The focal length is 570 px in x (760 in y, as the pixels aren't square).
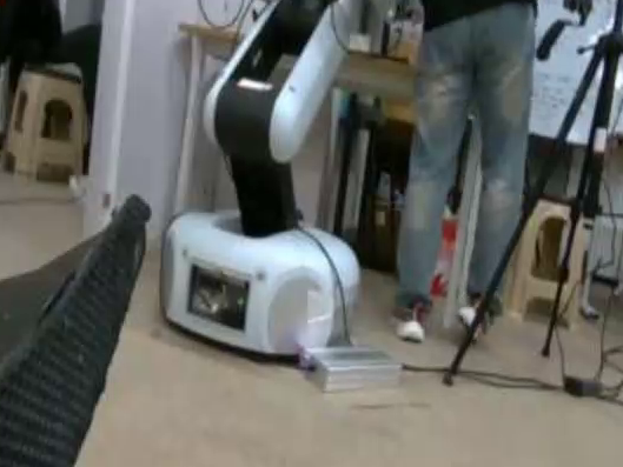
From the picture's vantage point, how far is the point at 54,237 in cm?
218.6

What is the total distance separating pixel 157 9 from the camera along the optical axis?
2197 mm

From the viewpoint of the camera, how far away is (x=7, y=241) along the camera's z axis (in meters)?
2.027

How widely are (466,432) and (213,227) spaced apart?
72.0cm

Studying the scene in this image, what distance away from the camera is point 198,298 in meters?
1.425

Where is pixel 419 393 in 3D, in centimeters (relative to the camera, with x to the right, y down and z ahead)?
(27.0, 29.5, 140.1)

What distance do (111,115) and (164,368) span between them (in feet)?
2.979

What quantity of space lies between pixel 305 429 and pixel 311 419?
0.049 meters

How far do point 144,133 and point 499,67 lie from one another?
134.4 centimetres

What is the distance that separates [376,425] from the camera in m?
1.208

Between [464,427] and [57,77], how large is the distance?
9.914ft

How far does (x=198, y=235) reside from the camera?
1442 millimetres

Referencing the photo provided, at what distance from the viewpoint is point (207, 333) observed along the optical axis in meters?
1.416

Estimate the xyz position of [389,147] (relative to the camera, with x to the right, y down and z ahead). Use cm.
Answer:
(47.3, -38.6, 343.3)

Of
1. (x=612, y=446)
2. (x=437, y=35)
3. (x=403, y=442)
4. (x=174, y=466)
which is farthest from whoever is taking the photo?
(x=437, y=35)

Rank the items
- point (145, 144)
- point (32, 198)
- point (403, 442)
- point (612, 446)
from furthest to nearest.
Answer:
point (32, 198)
point (145, 144)
point (612, 446)
point (403, 442)

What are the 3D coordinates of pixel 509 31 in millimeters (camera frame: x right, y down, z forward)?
(570, -436, 1618)

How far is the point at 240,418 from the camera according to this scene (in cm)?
112.7

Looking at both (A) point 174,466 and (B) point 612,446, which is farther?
(B) point 612,446

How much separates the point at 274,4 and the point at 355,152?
5.513 feet

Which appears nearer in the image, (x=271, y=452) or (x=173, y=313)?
(x=271, y=452)

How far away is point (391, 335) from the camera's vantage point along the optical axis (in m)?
1.780

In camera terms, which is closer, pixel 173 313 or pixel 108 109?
pixel 173 313
